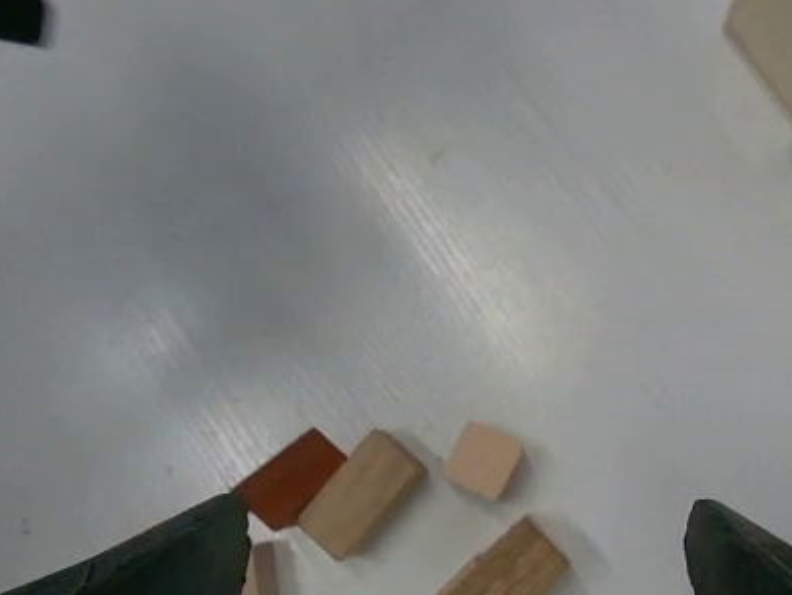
Vertically in the image, from the grained brick located at (502, 583) to the pale cube located at (484, 459): up or down? -> up
Which horizontal direction in the frame leads the grained brick located at (502, 583) to the tan brick located at (364, 490)? -> left
Is the pale cube located at (484, 459) on the right-hand or left-hand side of the reddish block located at (289, 478) in this picture? -> right
Advancing 60 mm: do the gripper fingertips stop short of the pale cube located at (484, 459)? (Y/N) -> Y
would the gripper's fingertips end up short of the reddish block located at (289, 478) after going 250 mm forward? (Y/N) -> N
Quick check: if the gripper pushes 80 mm straight ahead, do the fingertips stop short of the tan brick located at (364, 490)? (Y/N) -> Y
With the reddish block located at (289, 478) as the fixed target, is the grained brick located at (502, 583) moved down or up in the image? -> up
